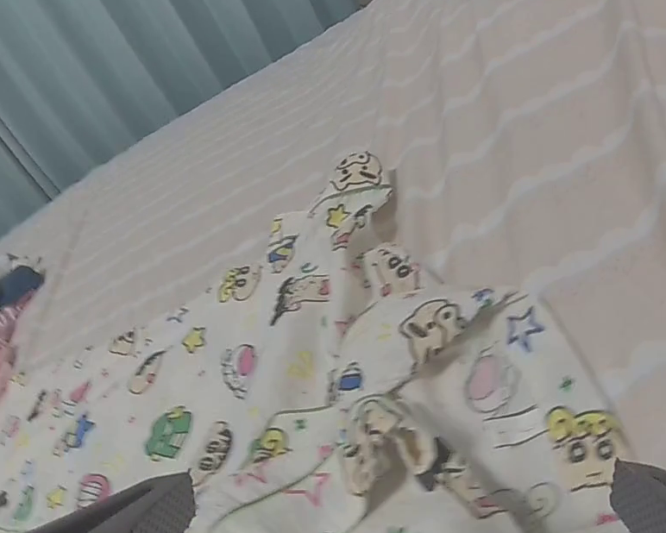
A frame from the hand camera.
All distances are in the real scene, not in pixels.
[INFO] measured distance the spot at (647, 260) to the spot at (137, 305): 509 mm.
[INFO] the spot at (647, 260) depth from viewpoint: 218 mm.
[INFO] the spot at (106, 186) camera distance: 1109 mm.
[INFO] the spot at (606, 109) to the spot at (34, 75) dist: 1803 mm.
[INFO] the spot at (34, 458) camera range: 392 mm.
